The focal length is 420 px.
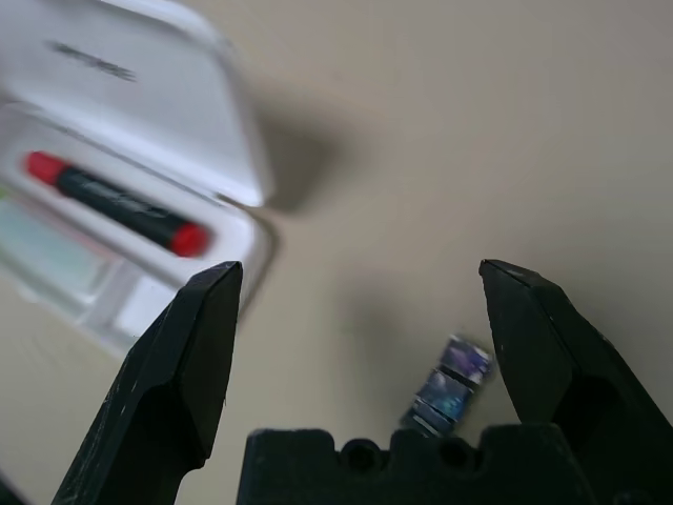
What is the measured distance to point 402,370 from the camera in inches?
6.79

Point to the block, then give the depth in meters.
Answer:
(447,388), 0.156 meters

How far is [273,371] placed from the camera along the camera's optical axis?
0.608 ft

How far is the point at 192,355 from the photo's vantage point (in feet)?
0.271

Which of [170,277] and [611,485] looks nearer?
[611,485]

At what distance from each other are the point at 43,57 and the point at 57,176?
0.061 m

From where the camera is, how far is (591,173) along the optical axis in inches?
6.90

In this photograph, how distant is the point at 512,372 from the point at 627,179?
4.87 inches

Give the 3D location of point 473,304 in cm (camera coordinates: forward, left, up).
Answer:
(17.3, -6.0, -2.2)

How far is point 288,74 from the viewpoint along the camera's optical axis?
8.96 inches

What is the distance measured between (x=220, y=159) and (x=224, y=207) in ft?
0.087

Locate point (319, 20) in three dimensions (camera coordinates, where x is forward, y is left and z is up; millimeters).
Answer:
(231, 6, 129)

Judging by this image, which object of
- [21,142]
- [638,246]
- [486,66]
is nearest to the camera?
[638,246]

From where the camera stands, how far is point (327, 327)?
185 millimetres

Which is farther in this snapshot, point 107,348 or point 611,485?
point 107,348

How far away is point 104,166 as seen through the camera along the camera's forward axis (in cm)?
23.3

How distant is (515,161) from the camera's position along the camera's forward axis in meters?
0.185

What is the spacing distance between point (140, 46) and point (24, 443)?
0.645ft
